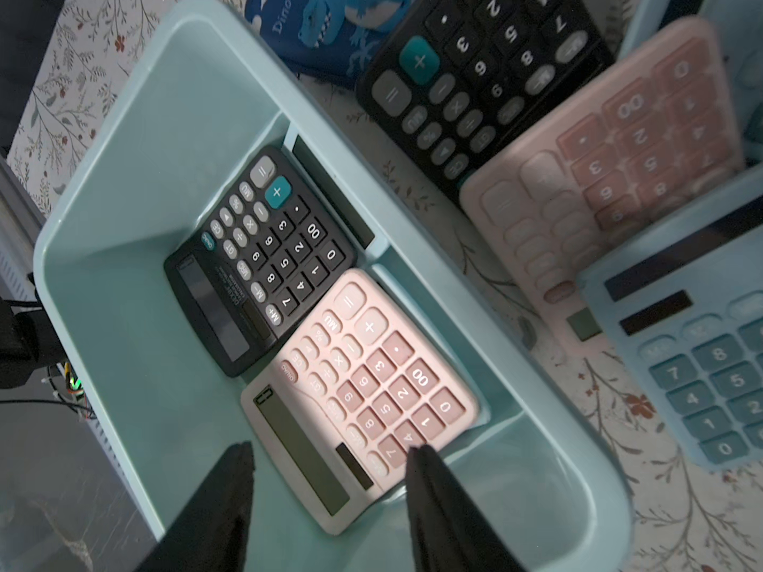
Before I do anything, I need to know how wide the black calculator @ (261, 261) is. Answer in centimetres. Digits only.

14.8

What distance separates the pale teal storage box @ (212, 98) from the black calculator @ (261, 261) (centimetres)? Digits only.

11.6

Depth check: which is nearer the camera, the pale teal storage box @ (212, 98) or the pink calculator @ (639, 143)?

pink calculator

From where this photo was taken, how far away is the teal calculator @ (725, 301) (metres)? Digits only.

0.185

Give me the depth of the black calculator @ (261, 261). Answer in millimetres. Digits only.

290

